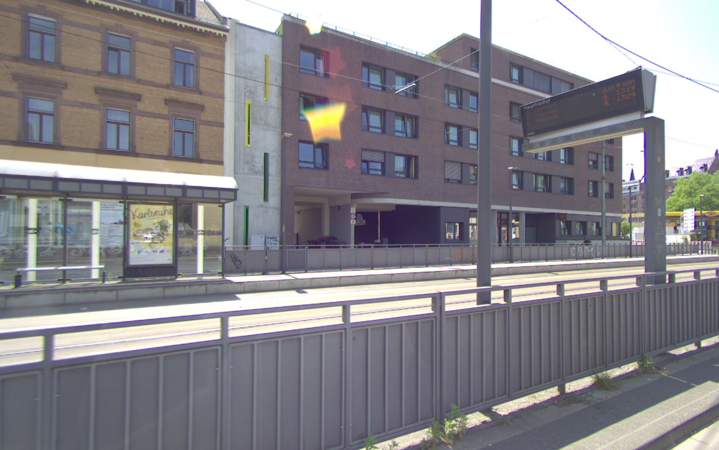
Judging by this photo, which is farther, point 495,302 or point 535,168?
point 535,168

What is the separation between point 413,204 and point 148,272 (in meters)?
24.3

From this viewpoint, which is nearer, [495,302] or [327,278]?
[495,302]

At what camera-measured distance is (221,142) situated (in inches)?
872

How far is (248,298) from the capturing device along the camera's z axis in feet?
32.1

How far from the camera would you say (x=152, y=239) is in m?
11.7

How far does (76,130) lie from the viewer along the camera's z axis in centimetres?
1872

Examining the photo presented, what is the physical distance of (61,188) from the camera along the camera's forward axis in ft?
30.0

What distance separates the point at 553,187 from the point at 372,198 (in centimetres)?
2078

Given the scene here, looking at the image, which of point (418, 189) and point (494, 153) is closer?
point (418, 189)

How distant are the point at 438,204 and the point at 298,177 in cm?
1171

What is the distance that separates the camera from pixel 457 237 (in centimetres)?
3165

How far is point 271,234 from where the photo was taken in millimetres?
22864

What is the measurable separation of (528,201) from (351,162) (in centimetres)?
1888

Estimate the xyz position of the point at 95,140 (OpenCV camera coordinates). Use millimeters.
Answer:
(-12931, -3953, 19100)

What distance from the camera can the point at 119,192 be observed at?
384 inches

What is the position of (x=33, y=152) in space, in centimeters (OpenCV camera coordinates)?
(-1492, -320, 1787)

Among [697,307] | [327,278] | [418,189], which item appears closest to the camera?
[697,307]

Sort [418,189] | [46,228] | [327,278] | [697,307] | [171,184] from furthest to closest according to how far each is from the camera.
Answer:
[418,189] → [46,228] → [327,278] → [171,184] → [697,307]

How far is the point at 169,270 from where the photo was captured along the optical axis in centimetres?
1188

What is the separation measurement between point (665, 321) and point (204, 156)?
2158 centimetres

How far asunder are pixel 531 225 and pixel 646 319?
38.6 meters

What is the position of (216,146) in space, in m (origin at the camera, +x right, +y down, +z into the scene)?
(-8.09, -4.27, 22.02)
